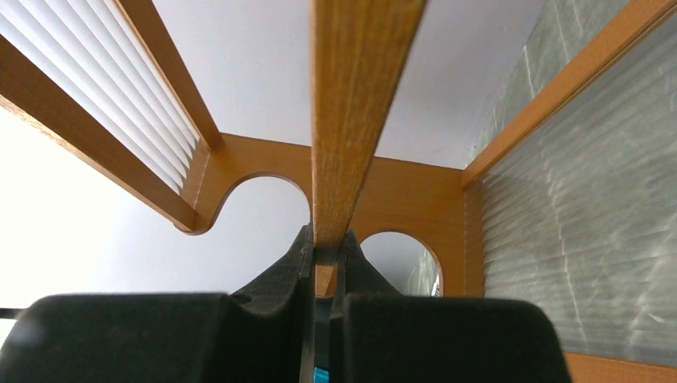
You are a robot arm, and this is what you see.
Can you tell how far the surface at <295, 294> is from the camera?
3.0 in
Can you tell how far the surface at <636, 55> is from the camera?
7.5 in
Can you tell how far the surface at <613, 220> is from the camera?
7.4 in
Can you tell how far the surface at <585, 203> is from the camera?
8.3 in
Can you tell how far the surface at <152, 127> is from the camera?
10.8 in
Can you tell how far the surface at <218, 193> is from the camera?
12.7 in
